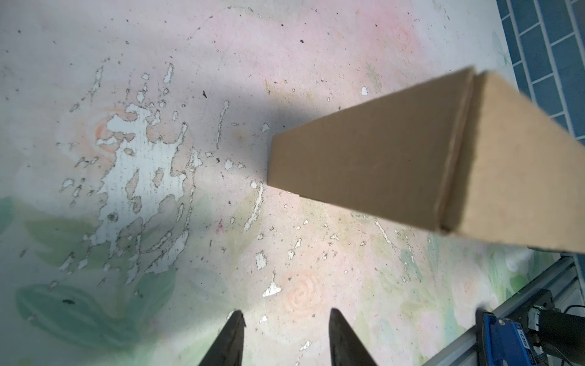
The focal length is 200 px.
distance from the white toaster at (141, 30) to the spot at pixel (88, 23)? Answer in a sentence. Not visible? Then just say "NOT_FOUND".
NOT_FOUND

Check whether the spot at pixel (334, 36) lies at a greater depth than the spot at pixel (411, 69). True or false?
false

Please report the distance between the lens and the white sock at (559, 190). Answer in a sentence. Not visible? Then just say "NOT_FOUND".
NOT_FOUND

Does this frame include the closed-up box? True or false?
true

